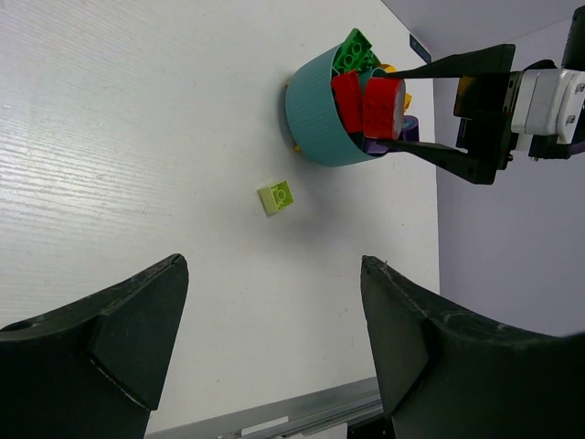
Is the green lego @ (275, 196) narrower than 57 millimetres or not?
yes
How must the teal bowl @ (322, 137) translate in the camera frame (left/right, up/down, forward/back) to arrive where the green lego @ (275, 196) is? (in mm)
left by 56 millimetres, down by 71 millimetres and back by 3 millimetres
